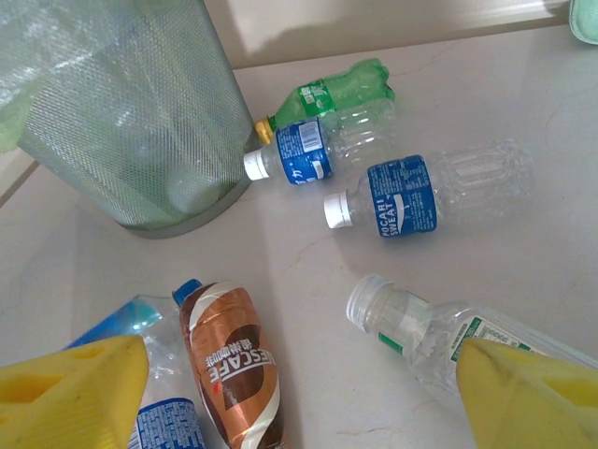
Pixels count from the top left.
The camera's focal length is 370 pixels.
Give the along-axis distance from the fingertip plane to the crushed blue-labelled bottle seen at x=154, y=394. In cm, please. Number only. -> 14.1
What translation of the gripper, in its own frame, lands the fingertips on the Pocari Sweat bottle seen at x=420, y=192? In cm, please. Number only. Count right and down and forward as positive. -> (9.1, 3.2, 19.4)
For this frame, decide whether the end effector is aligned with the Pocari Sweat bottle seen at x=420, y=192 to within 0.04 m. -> no
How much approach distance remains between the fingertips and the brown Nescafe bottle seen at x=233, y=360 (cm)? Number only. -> 11.0
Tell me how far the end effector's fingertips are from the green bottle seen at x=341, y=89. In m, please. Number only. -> 0.356
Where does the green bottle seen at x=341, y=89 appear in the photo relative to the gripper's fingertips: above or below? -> above
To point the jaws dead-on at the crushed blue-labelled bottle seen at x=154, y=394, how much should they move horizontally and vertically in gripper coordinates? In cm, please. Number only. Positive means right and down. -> (-12.3, 19.5)
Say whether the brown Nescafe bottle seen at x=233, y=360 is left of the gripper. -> yes
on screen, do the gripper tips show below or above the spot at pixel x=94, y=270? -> below
